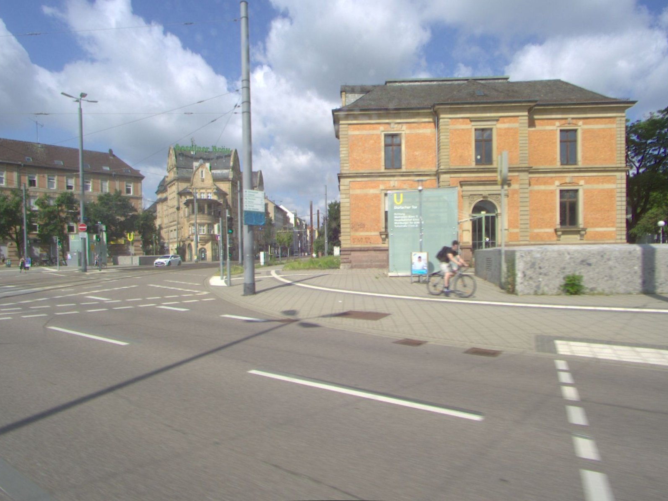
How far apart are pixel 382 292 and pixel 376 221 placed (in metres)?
15.4

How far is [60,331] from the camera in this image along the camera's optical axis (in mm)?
8167

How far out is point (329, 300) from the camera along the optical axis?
12937mm

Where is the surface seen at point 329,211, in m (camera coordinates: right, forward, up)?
(-0.78, 73.38, 6.69)

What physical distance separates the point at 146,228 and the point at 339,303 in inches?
2622

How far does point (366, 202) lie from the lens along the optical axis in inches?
1157

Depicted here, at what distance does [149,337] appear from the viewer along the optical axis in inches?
302

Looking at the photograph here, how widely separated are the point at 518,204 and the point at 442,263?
18233 millimetres

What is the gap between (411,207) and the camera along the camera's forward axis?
20392 millimetres

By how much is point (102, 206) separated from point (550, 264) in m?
68.5

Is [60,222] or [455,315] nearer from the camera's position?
[455,315]

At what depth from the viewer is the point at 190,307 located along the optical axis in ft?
39.8

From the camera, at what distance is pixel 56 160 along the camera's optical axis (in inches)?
2742

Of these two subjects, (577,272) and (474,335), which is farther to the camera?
(577,272)

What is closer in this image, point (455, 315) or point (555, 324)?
point (555, 324)

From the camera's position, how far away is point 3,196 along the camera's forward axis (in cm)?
5643

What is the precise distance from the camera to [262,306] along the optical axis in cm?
1236

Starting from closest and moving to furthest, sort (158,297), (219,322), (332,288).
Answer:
1. (219,322)
2. (158,297)
3. (332,288)

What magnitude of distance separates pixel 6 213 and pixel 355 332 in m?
65.1

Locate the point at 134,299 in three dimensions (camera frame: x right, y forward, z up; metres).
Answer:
(-6.80, 13.96, -1.61)

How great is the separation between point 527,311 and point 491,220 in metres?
26.1

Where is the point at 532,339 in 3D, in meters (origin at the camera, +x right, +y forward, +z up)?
(3.59, 7.35, -1.55)

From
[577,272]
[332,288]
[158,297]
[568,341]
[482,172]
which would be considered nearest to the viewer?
[568,341]
